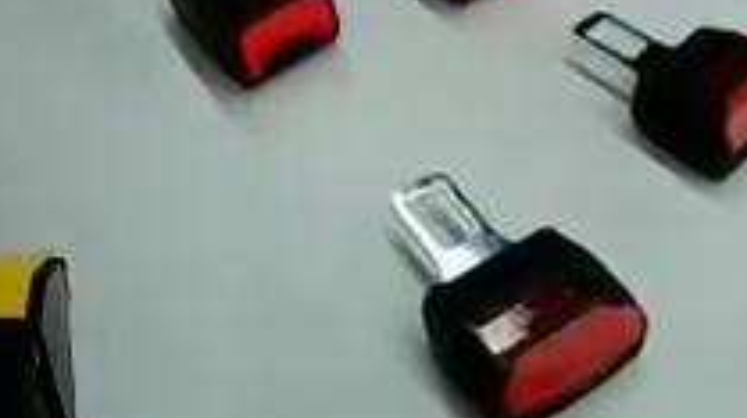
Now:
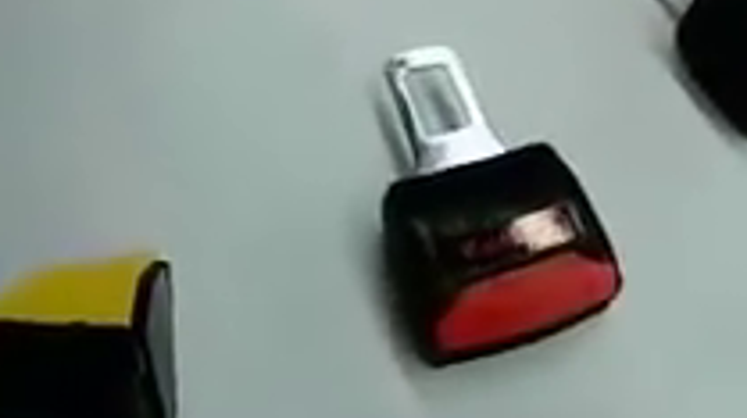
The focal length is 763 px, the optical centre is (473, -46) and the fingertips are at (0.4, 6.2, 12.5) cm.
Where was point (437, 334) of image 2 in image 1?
[502, 406]
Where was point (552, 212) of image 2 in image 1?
[573, 280]
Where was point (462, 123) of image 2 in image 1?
[470, 232]
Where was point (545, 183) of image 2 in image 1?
[559, 258]
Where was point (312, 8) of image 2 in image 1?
[306, 168]
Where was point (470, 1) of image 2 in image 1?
[445, 131]
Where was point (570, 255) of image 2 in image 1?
[599, 310]
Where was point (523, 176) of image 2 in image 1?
[539, 258]
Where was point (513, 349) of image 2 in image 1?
[571, 405]
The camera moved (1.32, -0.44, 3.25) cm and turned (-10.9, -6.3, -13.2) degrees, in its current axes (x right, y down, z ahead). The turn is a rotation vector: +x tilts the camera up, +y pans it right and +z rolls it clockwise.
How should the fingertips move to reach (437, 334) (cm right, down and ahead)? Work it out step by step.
Match in image 1: (502, 406)
Lens distortion: too large to triangulate
Depth by eye ≈ 16.7 cm
Right of the camera ≈ -0.9 cm
Down from the camera ≈ 9.1 cm
Offset = (right, down, depth) - fingertips = (-0.9, 9.1, 16.7) - (0.4, 6.2, 12.5) = (-1.3, 2.9, 4.2) cm
Is that point where the fingertips would close? no
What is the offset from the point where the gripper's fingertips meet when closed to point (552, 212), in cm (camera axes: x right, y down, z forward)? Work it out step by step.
Match in image 1: (573, 280)
Lens distortion: too large to triangulate
Depth by eye ≈ 18.2 cm
Right of the camera ≈ 2.0 cm
Down from the camera ≈ 6.5 cm
Offset = (right, down, depth) - fingertips = (2.0, 6.5, 18.2) - (0.4, 6.2, 12.5) = (1.6, 0.3, 5.7) cm
Is that point where the fingertips would close? no
